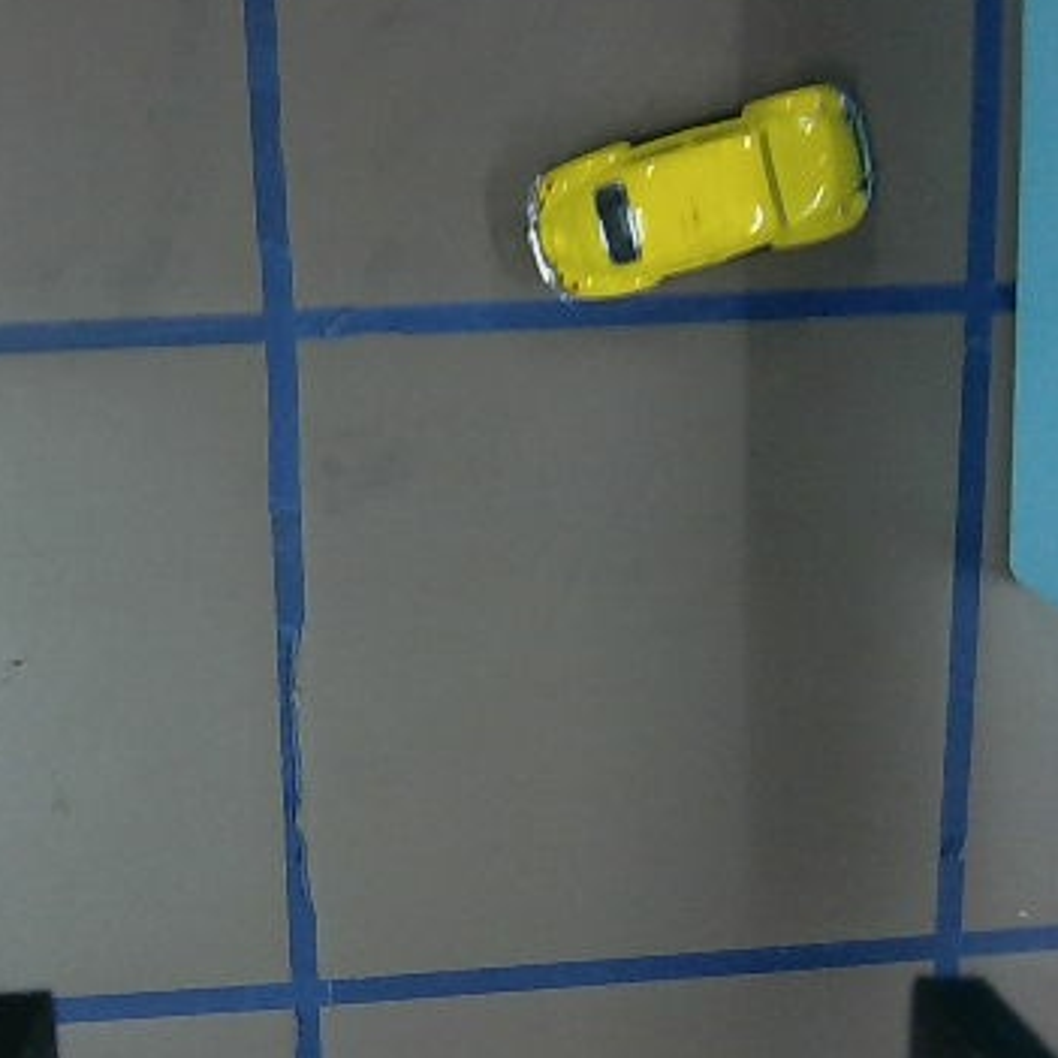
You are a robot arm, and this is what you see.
what length is the car @ (637,215)
I need it in cm.
Roughly 11.2 centimeters

In this picture, how far from the camera is the car @ (637,215), in cm?
Roughly 44.2 centimeters

Would you mind estimating how wide the car @ (637,215) is, in cm?
Roughly 4.3 centimeters

